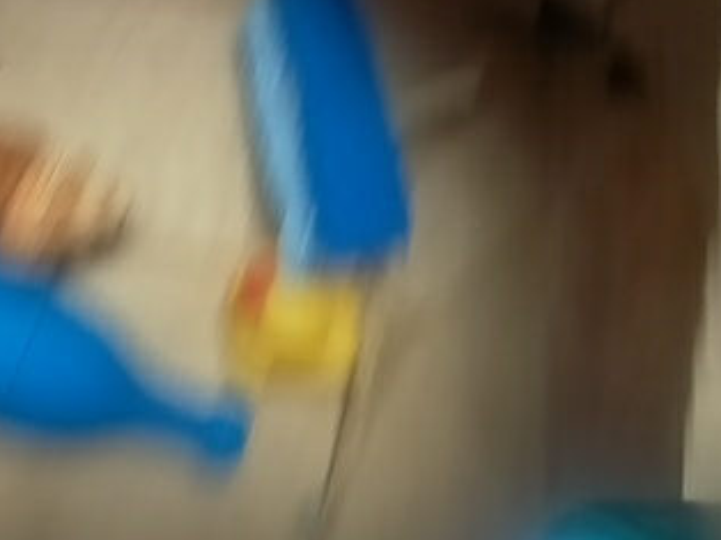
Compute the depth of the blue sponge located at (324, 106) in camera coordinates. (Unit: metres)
0.177 metres
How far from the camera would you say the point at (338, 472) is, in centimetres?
19.1 centimetres
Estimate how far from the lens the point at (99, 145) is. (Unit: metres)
0.181 metres
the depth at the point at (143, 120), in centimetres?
18.5 centimetres
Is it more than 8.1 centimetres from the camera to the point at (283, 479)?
yes
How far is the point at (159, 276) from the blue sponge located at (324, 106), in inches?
2.2 inches
